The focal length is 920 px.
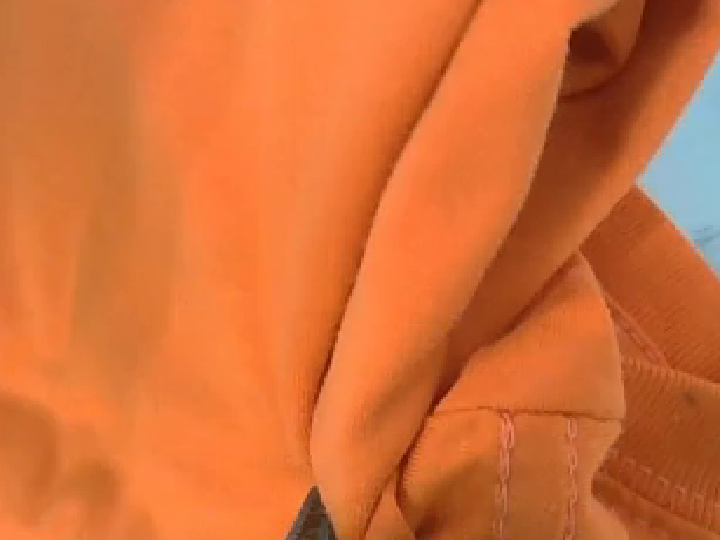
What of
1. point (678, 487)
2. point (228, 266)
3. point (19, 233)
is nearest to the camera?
point (678, 487)

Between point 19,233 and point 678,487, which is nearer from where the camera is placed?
point 678,487

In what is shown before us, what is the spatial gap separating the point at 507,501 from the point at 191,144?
3.52 inches

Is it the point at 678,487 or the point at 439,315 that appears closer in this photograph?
the point at 439,315

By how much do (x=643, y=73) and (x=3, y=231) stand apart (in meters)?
0.13

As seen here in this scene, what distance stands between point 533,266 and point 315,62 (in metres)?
0.04

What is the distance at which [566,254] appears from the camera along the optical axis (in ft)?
0.39

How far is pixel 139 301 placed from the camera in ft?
0.59

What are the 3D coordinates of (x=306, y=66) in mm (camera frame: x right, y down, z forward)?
(-8, -29, 136)

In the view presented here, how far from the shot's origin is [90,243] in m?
0.18

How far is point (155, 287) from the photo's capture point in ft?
0.58

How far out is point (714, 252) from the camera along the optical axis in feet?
0.65

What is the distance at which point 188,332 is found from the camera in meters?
0.17

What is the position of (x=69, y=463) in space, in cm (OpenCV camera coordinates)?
(-6.2, 4.2, 19.5)

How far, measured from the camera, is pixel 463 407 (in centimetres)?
10.6

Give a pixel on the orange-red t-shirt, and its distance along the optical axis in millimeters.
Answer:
(240,217), 158 millimeters

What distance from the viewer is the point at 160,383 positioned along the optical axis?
178 millimetres
